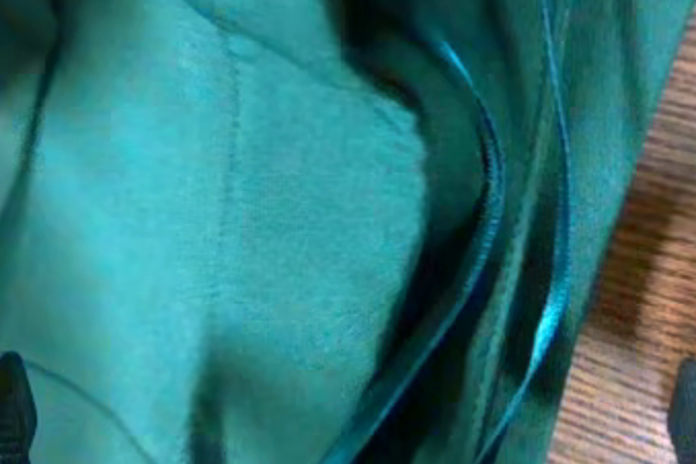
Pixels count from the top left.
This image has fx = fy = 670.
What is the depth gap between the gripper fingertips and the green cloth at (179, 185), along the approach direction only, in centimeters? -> 4.1 cm in the pointing direction.
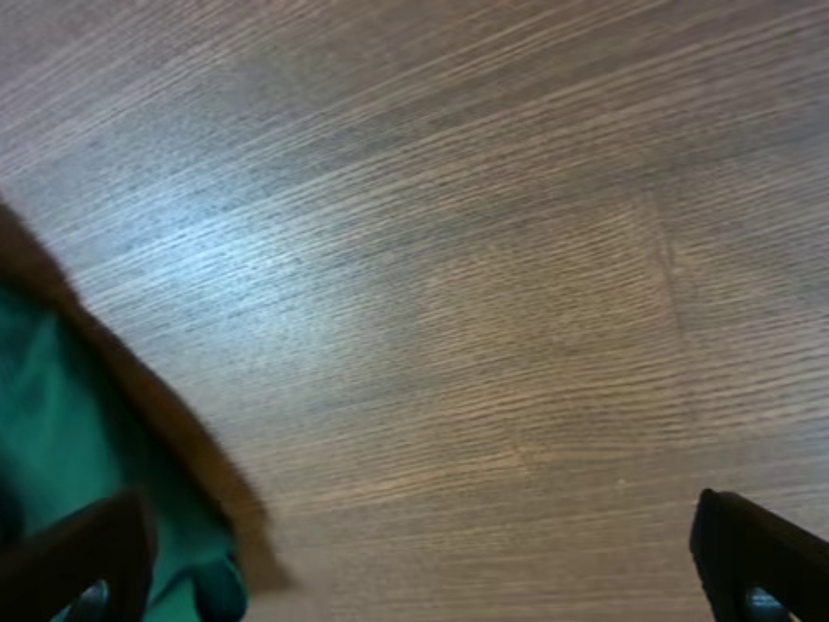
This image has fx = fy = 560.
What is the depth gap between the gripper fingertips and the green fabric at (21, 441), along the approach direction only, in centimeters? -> 16.7 cm in the pointing direction.
